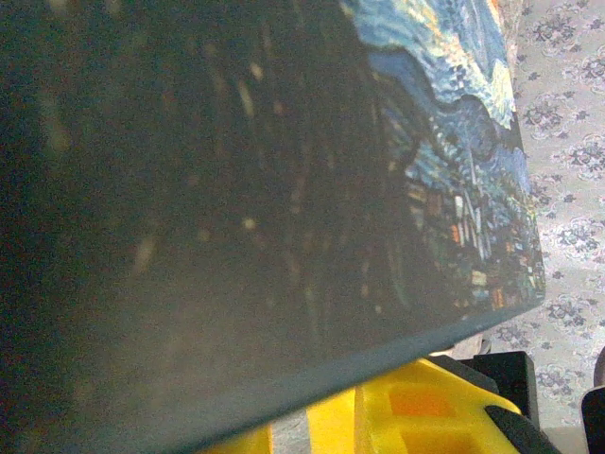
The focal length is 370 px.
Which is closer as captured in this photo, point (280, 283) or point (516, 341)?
point (280, 283)

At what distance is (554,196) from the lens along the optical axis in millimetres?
509

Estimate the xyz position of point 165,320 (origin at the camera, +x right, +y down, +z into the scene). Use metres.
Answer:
(-0.014, 0.009, 0.038)

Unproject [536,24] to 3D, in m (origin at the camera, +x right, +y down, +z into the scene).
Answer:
(0.323, -0.278, 0.503)

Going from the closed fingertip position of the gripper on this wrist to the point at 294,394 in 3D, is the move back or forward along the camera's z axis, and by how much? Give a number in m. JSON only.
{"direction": "back", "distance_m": 0.046}

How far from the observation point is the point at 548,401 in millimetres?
546

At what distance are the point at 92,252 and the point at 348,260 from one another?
0.034 meters

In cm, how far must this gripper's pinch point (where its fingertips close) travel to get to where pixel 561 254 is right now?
55.3

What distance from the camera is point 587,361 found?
1.667 feet

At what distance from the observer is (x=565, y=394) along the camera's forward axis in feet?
1.740

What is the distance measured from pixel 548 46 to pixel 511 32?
105 mm

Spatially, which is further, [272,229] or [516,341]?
[516,341]

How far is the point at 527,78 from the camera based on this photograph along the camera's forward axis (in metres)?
0.514

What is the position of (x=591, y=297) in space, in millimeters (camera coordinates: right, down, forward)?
(394, 95, 496)

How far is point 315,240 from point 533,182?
1.900ft

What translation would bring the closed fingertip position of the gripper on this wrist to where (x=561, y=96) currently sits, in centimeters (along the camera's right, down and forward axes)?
(35.0, -21.1, 40.0)

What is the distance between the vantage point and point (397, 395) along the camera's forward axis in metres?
0.069

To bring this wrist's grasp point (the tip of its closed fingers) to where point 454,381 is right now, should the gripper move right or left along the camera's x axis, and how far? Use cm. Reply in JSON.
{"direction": "right", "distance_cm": 2.7}

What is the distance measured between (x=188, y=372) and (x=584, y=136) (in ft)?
1.979

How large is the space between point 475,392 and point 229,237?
0.178 ft

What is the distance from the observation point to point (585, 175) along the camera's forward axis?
0.486 metres

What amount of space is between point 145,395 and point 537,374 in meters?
0.665

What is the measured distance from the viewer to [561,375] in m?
0.530

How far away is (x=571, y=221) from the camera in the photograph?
500 mm
